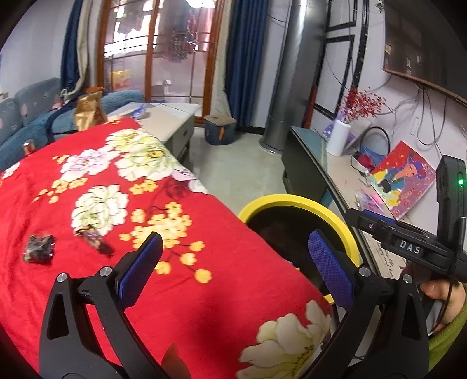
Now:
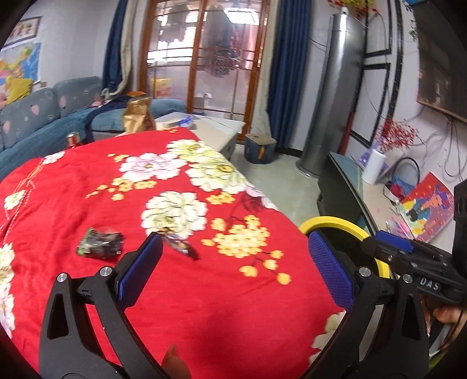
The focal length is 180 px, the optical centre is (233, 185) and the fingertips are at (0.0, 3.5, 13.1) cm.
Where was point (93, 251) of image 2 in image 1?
[32, 256]
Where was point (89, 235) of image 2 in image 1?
[30, 241]
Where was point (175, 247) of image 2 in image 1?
[92, 244]
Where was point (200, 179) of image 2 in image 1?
[127, 168]
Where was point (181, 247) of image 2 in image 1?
[96, 244]
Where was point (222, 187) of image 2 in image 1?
[146, 174]
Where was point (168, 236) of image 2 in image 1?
[85, 234]
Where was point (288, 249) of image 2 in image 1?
[214, 239]
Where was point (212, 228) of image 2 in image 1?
[132, 221]
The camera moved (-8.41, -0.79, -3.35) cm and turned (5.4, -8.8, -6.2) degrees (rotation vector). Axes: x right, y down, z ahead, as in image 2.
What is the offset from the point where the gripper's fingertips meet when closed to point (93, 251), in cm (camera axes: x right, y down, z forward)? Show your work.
Same point in image 1: (32, 256)
Lens distortion: too large to triangulate
Estimated depth ≈ 17.8 cm
Right of the camera ≈ -19.1 cm
Down from the camera ≈ 9.0 cm
From the fingertips = (right, down, depth) - fingertips = (-19.1, 9.0, 17.8) - (0.0, 3.5, 13.1) = (-19.1, 5.5, 4.7) cm
Would closing now pinch that exact spot? no
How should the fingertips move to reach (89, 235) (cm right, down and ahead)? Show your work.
Same point in image 1: (30, 241)
Lens distortion: too large to triangulate
Estimated depth ≈ 19.7 cm
Right of the camera ≈ -21.5 cm
Down from the camera ≈ 7.4 cm
From the fingertips = (right, down, depth) - fingertips = (-21.5, 7.4, 19.7) - (0.0, 3.5, 13.1) = (-21.5, 3.9, 6.6) cm
Would closing now pinch that exact spot? no
